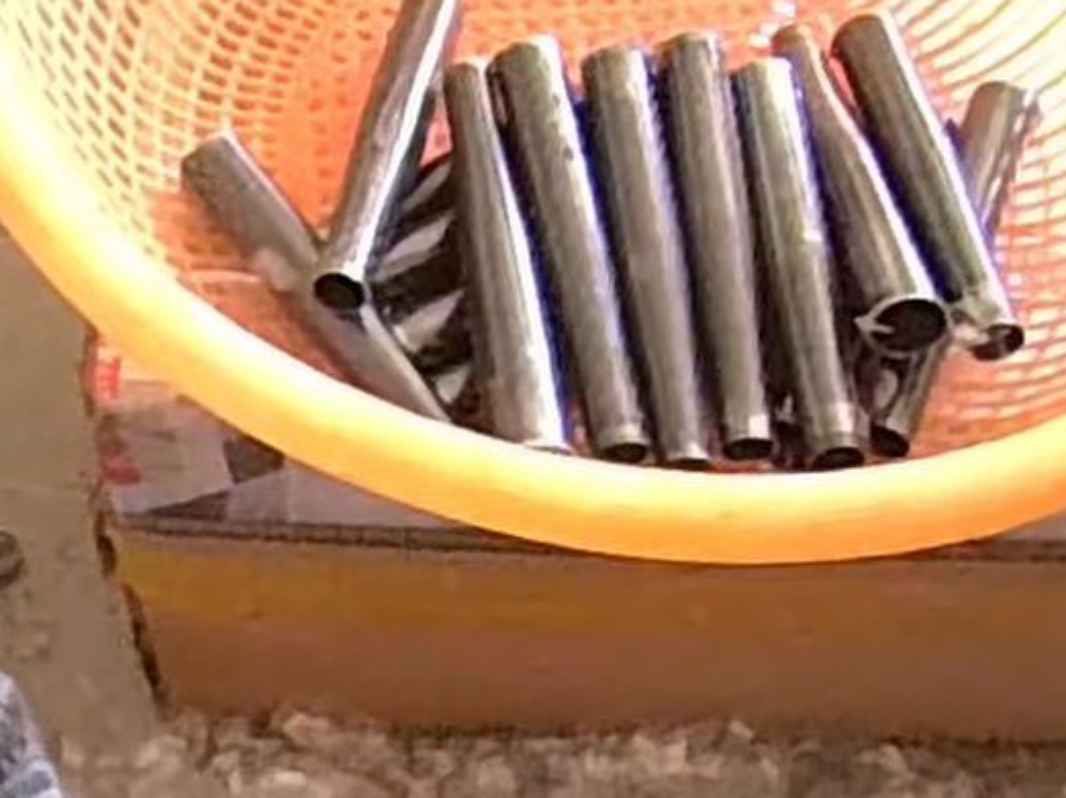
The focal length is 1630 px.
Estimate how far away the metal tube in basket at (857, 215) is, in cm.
52.5
